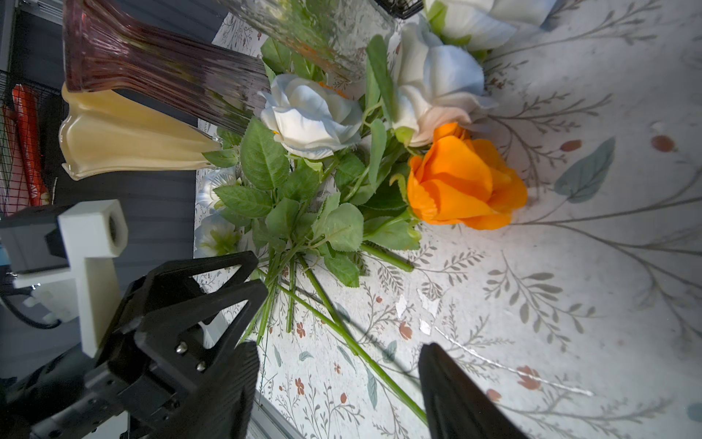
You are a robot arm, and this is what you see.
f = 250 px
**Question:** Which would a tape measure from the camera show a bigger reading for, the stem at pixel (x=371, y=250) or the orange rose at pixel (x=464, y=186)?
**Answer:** The stem

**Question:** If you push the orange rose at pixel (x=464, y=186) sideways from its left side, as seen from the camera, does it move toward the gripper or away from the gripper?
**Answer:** Away from the gripper

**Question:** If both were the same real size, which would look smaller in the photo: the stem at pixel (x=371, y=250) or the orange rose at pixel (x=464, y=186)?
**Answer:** The stem

